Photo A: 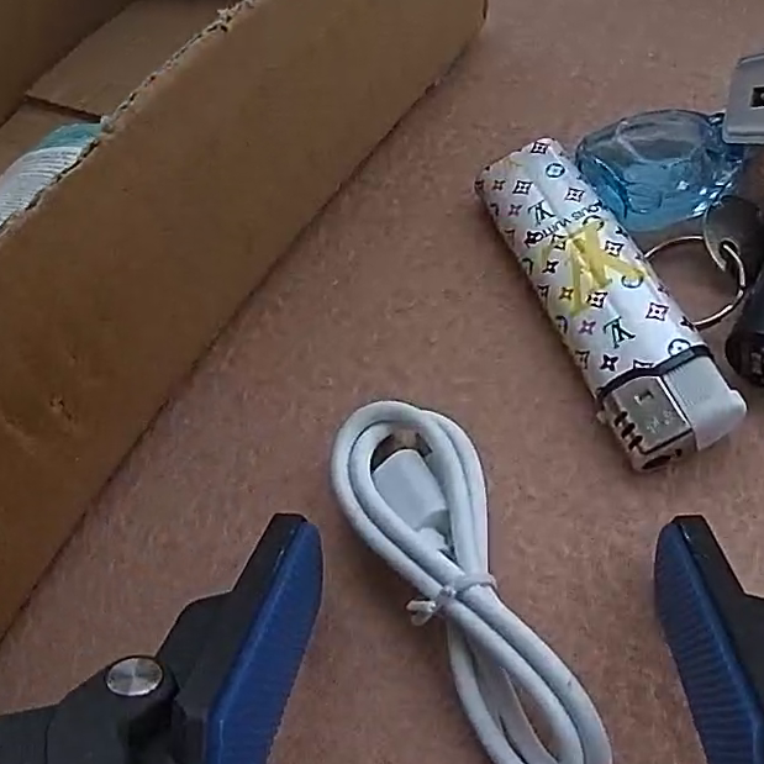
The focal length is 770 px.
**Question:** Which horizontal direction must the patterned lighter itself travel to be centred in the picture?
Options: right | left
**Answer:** left

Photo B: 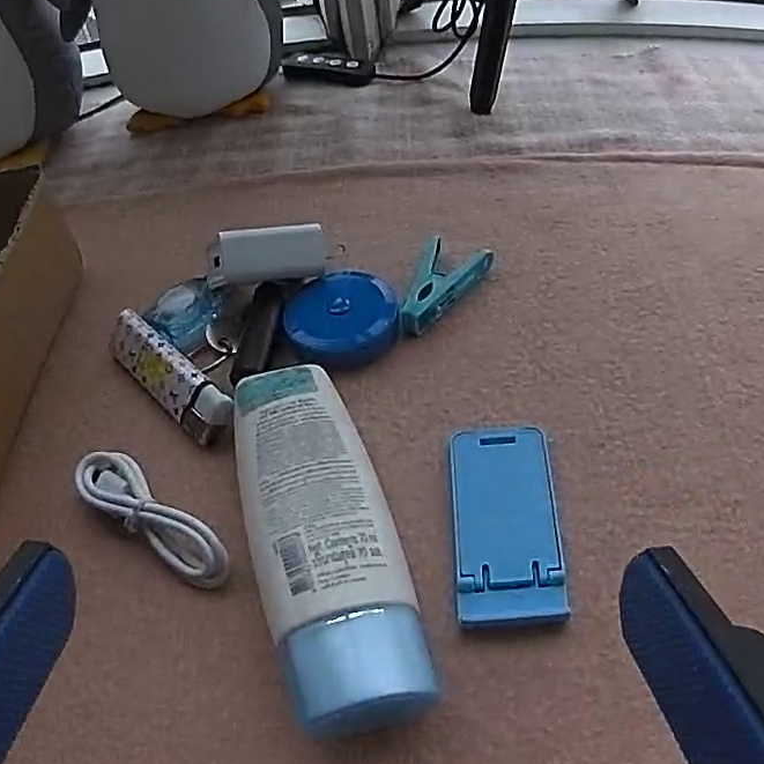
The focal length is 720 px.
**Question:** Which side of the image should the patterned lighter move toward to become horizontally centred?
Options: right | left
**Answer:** right

